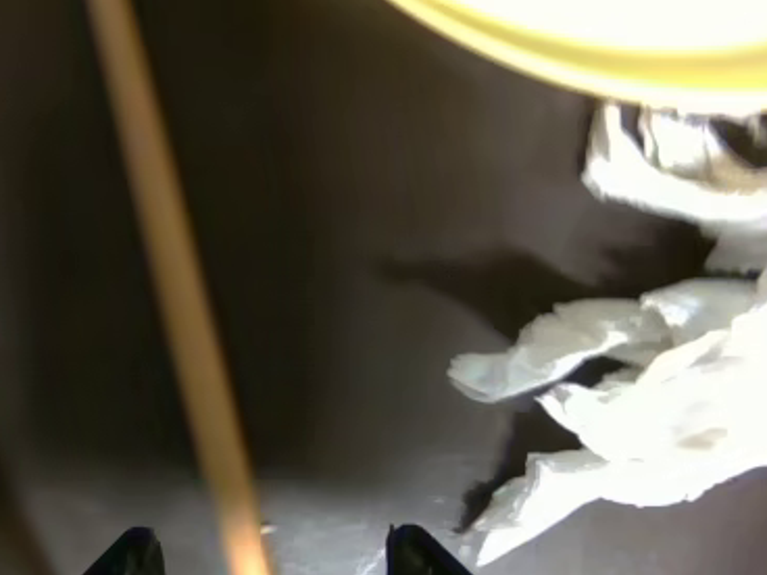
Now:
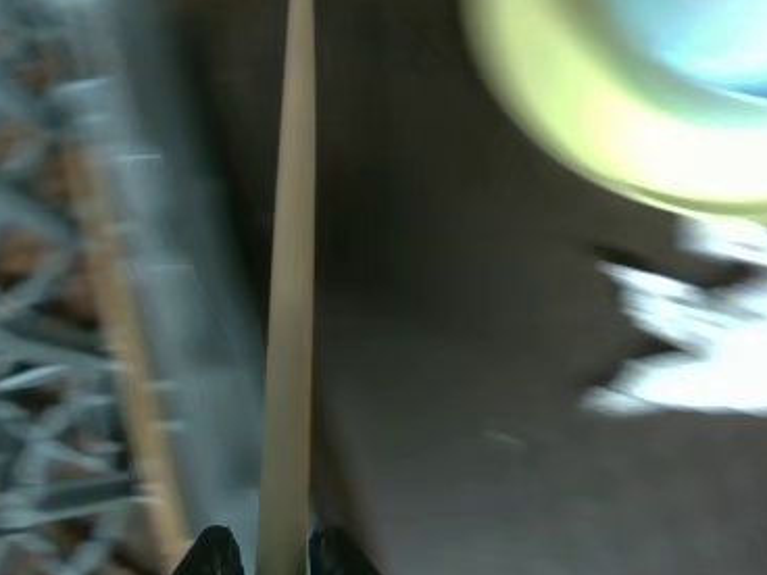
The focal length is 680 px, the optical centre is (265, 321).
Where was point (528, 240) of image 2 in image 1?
[372, 115]
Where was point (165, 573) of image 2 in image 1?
on the gripper
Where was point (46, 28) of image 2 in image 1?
out of view
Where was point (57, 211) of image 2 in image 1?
out of view
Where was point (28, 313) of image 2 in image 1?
out of view
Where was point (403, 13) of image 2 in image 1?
out of view
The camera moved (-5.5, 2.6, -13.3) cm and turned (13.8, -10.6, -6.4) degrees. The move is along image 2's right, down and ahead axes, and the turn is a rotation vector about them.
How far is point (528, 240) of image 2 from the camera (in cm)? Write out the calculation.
Match in image 1: (372, 115)
Lens distortion: small
With the camera's turn undone = (372, 115) rotated by (-13.8, 10.6, 6.4) degrees = (513, 299)
Disparity in y = 299 - 240 = 59 px
Pixels from centre = 299 - 321 = -22 px
Depth = (focal length * move down - pixels from centre * move ahead) / disparity = (680 * 2.6 - (-22) * (-13.3)) / 59 = (1768 - 292.6) / 59 = 1475.4 / 59 = 25.0 cm
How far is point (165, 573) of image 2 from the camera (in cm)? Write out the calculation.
Match in image 1: it moves with the camera, so can't triangulate
Estimated depth ~ 7.7 cm
